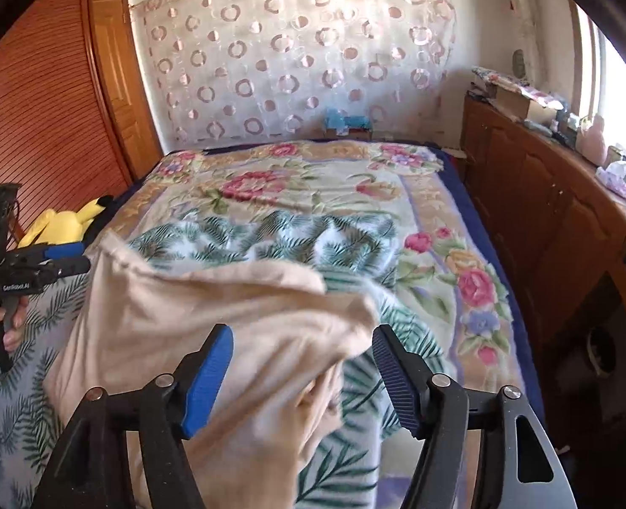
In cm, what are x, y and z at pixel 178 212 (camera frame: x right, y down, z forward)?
(-56.0, -17.9, 99.0)

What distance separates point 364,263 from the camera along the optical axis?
712mm

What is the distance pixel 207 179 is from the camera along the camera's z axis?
119.0 centimetres

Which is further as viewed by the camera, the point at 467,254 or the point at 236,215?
the point at 236,215

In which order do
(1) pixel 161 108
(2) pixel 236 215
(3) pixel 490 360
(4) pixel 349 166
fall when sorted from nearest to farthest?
(3) pixel 490 360, (2) pixel 236 215, (4) pixel 349 166, (1) pixel 161 108

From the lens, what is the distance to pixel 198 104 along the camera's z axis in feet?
5.457

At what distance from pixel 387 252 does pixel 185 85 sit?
1.922 metres

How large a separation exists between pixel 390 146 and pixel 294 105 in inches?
32.97

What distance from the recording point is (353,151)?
1223 mm

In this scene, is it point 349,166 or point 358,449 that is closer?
point 358,449

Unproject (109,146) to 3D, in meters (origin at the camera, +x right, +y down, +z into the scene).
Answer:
(-0.970, -0.531, 0.904)

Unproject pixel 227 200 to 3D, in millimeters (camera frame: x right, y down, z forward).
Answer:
(-350, -223, 1030)

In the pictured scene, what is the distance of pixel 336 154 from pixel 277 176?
12.59 inches

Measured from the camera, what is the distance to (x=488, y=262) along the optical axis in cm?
64.3

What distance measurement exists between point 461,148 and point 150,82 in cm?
250.9

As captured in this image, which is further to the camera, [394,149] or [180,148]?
[180,148]

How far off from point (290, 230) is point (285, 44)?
1431mm

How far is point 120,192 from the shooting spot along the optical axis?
102.5 cm

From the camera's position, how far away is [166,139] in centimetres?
187.2

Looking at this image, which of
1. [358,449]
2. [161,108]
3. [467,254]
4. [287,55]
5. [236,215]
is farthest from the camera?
[161,108]

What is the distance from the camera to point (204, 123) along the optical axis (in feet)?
5.842

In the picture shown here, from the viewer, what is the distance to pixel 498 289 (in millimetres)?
566

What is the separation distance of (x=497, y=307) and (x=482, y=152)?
126.6 cm
